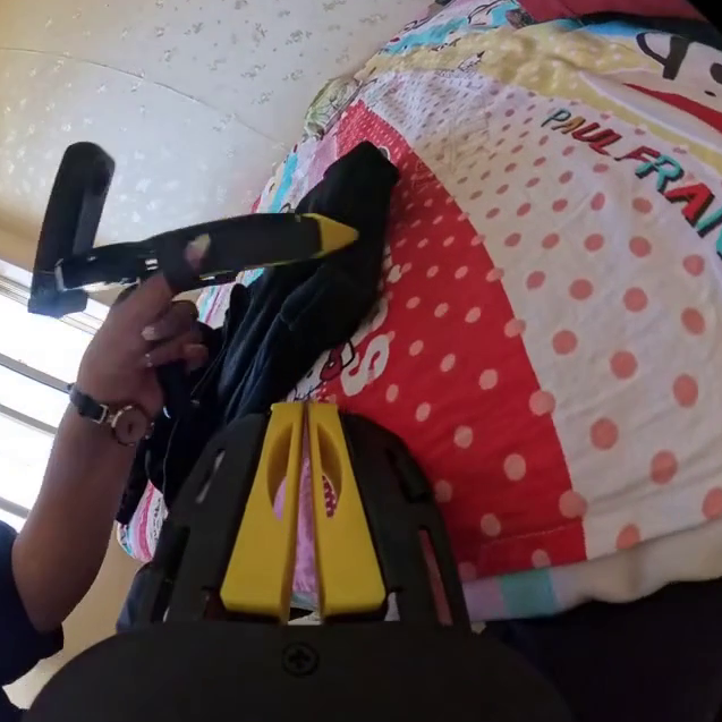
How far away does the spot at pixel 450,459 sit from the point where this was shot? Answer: 3.9 inches
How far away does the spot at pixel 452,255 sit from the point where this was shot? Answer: 5.8 inches
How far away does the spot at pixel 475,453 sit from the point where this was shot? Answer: 3.7 inches
